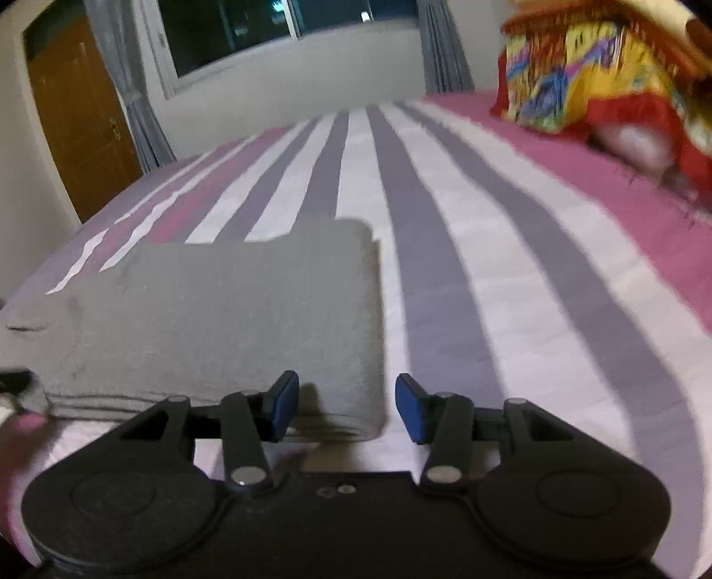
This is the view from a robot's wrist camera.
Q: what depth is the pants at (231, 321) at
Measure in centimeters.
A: 22.0 cm
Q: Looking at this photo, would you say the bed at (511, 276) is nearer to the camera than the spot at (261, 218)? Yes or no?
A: Yes
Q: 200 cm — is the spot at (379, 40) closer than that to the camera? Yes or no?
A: Yes
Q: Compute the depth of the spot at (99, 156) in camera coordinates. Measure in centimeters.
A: 149.8 cm
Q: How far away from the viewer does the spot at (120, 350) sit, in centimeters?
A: 22.1 cm
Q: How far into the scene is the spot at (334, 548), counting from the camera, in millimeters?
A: 39 mm
